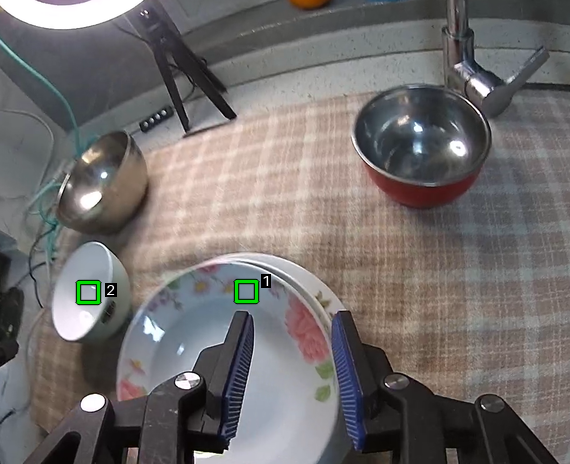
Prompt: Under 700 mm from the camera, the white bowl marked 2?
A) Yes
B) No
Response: A

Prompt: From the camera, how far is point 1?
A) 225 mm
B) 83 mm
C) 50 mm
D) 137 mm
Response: A

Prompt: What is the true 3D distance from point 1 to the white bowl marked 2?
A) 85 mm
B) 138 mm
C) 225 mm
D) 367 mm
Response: C

